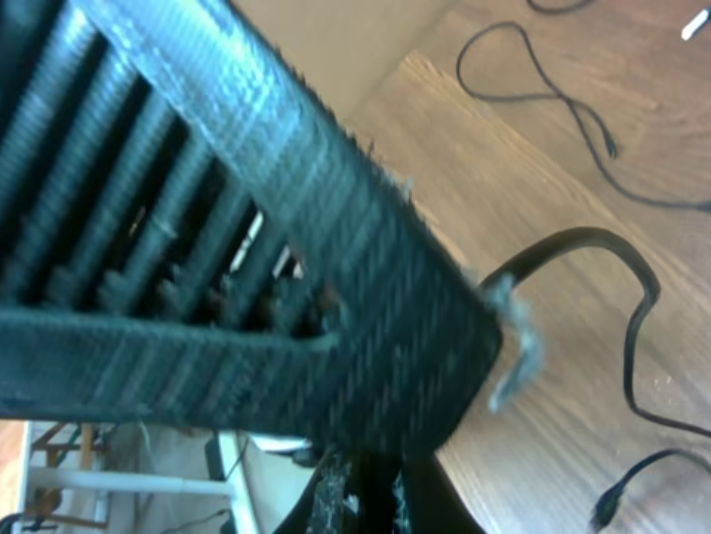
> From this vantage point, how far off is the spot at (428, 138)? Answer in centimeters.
approx. 75.9 cm
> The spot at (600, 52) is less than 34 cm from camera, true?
no
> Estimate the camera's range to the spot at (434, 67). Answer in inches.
approx. 32.2 in
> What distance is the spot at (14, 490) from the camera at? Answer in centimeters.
approx. 121.8 cm
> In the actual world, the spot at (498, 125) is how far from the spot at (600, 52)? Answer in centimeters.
approx. 15.6 cm
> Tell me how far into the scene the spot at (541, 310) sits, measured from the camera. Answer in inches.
approx. 20.6 in
